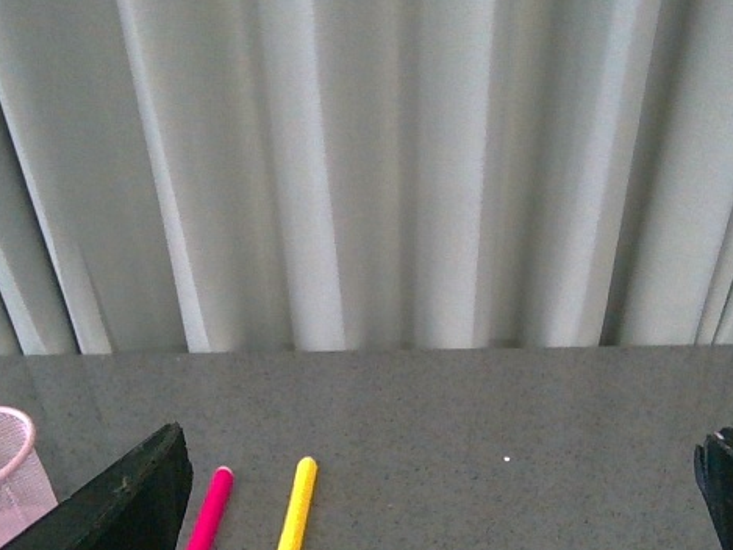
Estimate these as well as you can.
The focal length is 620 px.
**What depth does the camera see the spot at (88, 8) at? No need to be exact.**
554mm

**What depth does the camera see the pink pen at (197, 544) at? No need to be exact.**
424mm

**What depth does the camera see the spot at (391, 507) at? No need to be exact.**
460mm

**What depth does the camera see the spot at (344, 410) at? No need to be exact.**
573mm

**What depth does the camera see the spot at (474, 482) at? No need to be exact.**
481mm

